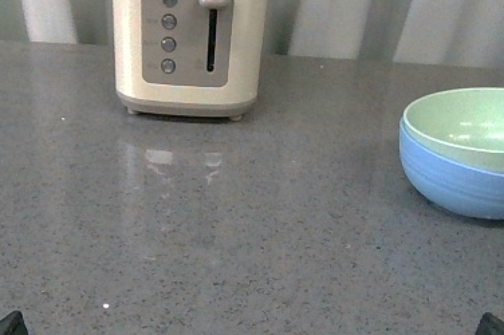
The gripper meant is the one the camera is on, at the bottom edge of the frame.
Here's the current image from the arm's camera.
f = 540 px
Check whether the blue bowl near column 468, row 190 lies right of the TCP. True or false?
True.
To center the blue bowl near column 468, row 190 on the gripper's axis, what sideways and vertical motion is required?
18.7 centimeters right, 10.3 centimeters down.
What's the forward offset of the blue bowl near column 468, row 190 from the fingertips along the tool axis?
About 26.2 centimeters.
